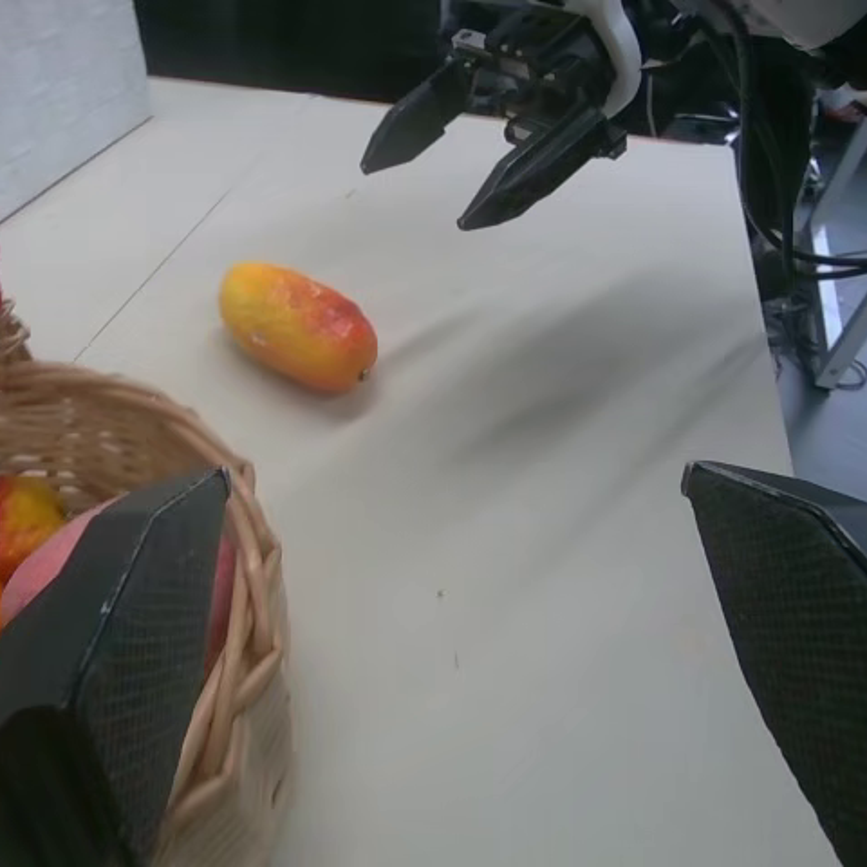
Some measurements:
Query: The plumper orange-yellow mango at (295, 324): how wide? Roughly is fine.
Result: ~2 inches
